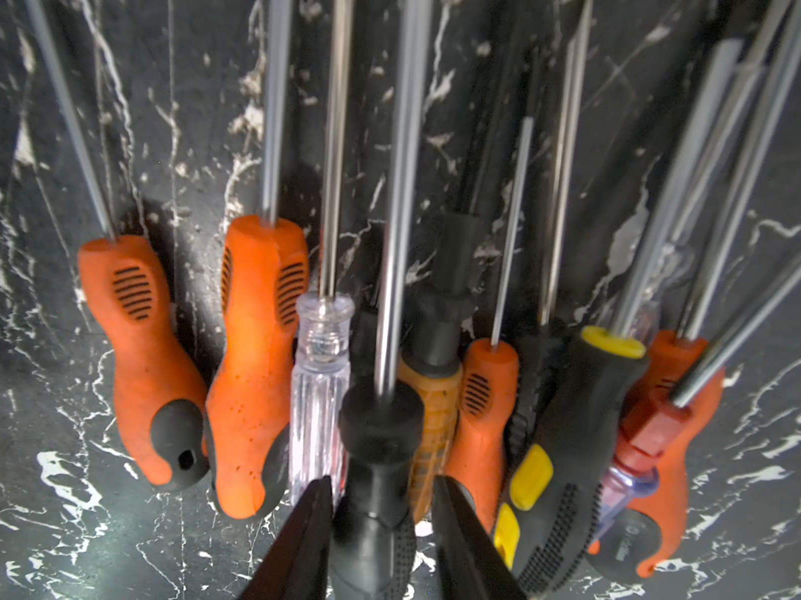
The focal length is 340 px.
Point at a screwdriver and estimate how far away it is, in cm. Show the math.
Position in the image: (266, 248)
Edge pixels: (223, 256), (308, 265)
Size in the image = √((308 − 223)² + (265 − 256)²) = 85 px
Actual size ≈ 2.1 cm
Distance = focal length × actual size ÷ size in the image = 340 × 2.1 ÷ 85 = 8.4 cm
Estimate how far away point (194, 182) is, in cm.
9.0
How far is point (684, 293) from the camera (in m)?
0.102
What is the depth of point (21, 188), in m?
0.092
